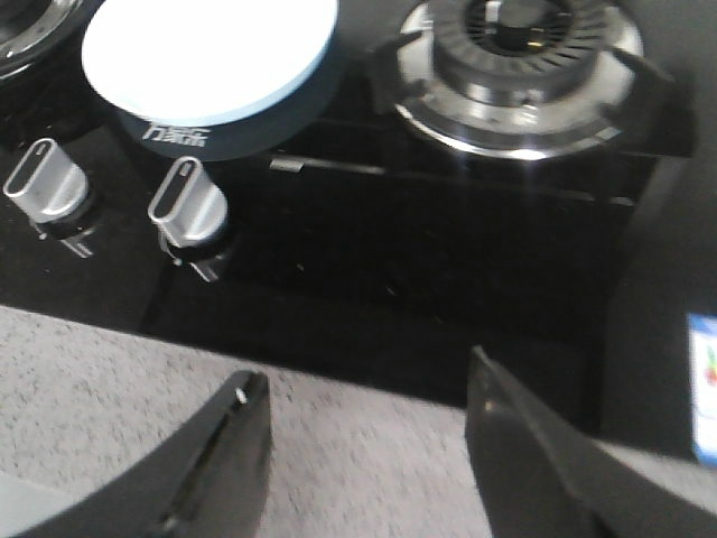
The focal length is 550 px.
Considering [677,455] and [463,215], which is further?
[463,215]

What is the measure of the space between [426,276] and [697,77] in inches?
8.59

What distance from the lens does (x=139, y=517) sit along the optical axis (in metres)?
0.07

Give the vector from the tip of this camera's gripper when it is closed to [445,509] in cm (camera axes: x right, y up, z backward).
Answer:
(3.9, -8.4, -13.9)

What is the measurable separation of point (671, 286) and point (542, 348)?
7.5 centimetres

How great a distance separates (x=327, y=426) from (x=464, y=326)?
0.286 feet

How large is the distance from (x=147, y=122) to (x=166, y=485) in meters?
0.36

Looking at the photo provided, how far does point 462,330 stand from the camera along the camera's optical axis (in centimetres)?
28.9

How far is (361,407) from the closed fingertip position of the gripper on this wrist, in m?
0.17

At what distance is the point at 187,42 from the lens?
42.2cm

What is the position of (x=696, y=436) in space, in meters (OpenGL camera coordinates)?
(0.154, -0.082, -0.251)

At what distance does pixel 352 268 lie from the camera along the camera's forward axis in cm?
31.5

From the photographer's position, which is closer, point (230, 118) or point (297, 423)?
point (297, 423)

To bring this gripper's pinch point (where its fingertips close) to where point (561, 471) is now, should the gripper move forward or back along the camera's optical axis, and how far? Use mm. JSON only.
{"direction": "back", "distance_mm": 43}

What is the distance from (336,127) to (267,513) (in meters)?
0.23

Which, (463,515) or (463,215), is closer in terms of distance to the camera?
(463,515)

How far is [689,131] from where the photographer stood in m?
0.33

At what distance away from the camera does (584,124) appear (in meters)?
0.33

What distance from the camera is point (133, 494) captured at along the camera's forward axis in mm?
72

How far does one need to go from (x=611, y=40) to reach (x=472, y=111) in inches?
3.50

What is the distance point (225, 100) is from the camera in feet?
1.26

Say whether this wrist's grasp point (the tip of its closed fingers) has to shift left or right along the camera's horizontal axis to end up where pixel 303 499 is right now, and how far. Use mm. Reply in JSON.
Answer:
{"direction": "left", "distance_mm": 28}

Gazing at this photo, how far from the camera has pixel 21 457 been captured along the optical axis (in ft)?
0.96

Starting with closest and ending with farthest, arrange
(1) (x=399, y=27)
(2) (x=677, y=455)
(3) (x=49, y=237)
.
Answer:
(2) (x=677, y=455) → (3) (x=49, y=237) → (1) (x=399, y=27)

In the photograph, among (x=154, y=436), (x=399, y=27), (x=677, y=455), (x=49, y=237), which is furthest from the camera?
(x=399, y=27)

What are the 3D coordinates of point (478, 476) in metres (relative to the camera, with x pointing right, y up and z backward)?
(0.024, -0.043, -0.107)

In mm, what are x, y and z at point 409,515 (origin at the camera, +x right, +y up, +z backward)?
(25, -119, -256)
